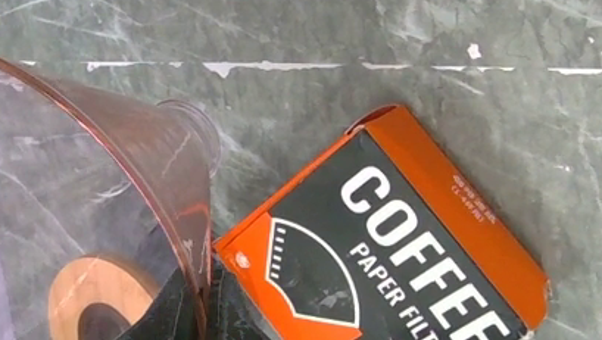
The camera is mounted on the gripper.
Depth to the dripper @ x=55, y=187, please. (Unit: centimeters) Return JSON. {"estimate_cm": 18.9}
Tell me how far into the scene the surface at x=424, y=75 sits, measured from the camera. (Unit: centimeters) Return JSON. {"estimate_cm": 36.3}
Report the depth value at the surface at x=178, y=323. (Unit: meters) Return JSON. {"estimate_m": 0.103}
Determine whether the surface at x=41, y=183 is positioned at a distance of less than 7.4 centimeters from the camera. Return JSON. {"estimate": false}
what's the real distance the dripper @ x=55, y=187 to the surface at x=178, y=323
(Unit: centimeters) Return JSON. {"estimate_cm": 10.4}
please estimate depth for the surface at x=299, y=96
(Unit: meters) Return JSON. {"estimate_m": 0.402}
